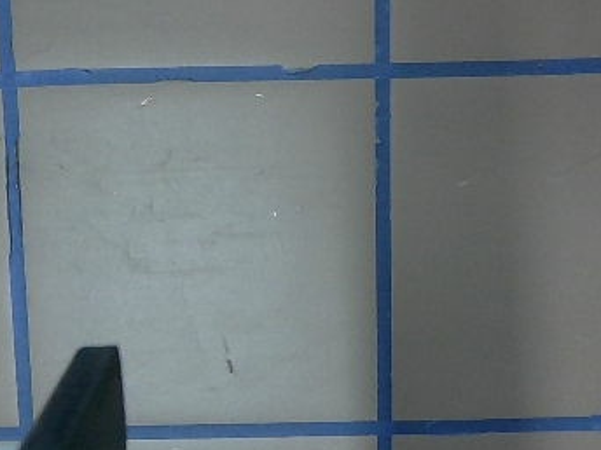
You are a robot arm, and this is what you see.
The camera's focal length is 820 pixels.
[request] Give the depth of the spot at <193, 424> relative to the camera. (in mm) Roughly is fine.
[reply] 562
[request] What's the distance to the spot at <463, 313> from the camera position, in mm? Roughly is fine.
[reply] 545
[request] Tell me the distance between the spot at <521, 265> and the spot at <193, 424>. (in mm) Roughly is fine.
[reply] 243
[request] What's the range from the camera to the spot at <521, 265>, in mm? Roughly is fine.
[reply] 539
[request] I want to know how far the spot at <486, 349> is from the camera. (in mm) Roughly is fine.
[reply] 549
